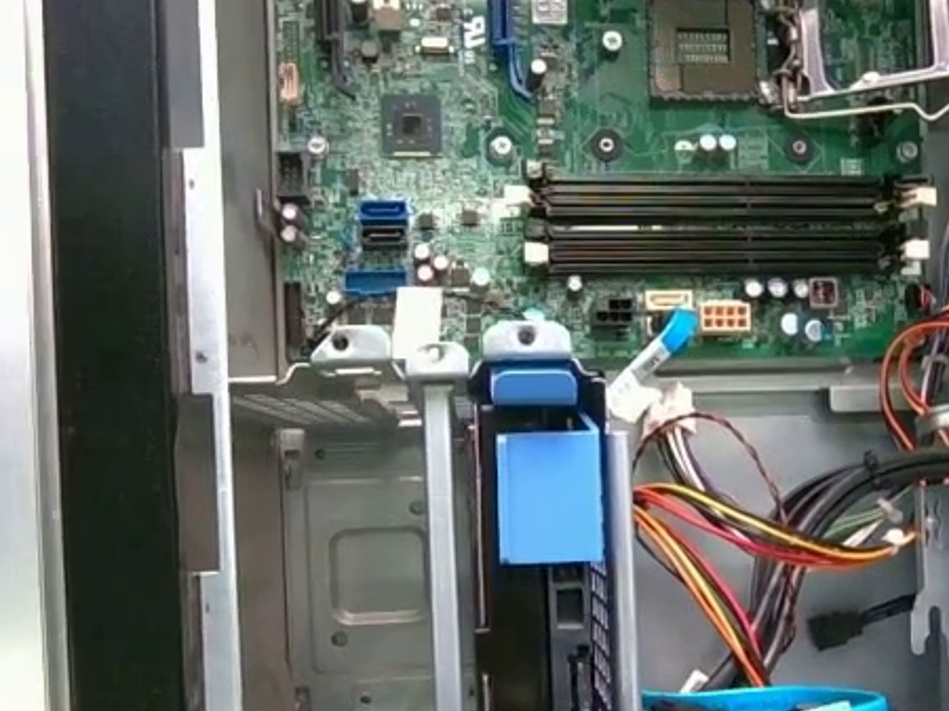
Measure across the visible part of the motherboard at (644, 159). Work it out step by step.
True size ≈ 24.1 cm
Edge pixels: (277, 159), (918, 159)
Size in pixels = 918 − 277 = 641 px
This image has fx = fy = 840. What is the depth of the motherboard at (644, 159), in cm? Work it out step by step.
Distance from the camera = focal length × true size ÷ size in pixels = 840 × 24.1 ÷ 641 = 31.6 cm
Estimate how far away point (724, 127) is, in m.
0.32
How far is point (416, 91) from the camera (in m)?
0.30
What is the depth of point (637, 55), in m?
0.31
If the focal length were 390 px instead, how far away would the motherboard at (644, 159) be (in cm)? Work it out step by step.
Distance from the camera = focal length × true size ÷ size in pixels = 390 × 24.1 ÷ 641 = 14.7 cm
